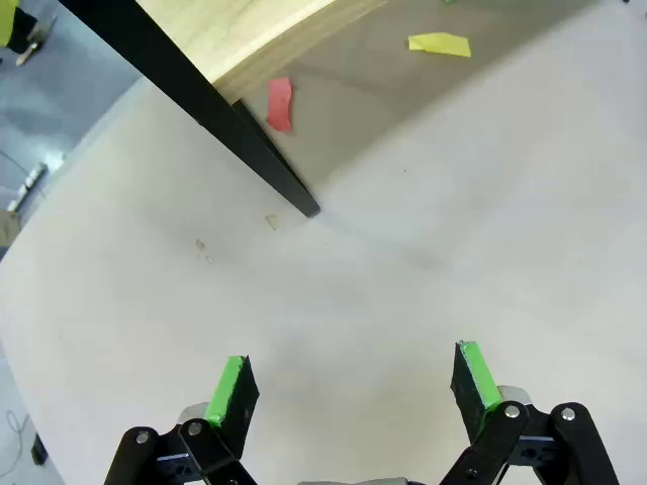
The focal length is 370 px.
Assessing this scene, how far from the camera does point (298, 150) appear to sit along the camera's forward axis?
26.4cm

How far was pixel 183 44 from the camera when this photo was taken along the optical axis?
0.101m

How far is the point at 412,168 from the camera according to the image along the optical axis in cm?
24.7

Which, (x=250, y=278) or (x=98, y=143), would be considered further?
(x=98, y=143)

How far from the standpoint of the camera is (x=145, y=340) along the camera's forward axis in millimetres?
270

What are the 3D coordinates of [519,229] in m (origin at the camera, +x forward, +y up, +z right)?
(0.227, 0.013, 0.131)

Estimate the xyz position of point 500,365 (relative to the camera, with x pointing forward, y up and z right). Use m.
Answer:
(0.219, -0.078, 0.117)

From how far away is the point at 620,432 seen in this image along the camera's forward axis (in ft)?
0.625

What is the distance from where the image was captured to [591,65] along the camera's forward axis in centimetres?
22.6

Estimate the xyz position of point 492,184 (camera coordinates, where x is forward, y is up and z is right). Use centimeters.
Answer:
(23.4, 4.5, 11.5)

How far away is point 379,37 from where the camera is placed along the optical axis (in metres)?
0.265

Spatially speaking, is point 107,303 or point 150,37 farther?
point 107,303

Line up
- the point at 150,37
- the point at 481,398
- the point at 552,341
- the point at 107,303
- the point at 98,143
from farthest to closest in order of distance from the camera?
1. the point at 98,143
2. the point at 107,303
3. the point at 552,341
4. the point at 481,398
5. the point at 150,37

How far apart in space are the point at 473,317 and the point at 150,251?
0.823ft

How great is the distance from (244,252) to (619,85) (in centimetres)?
34.5

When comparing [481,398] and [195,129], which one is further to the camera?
[195,129]

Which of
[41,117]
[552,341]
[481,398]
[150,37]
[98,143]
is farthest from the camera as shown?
[41,117]

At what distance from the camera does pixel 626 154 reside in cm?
21.4

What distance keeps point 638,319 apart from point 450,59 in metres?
0.250

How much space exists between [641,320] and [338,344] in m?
0.234

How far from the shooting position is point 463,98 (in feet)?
0.806

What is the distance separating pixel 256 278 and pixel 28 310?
28.4 centimetres

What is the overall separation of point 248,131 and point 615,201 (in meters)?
0.260
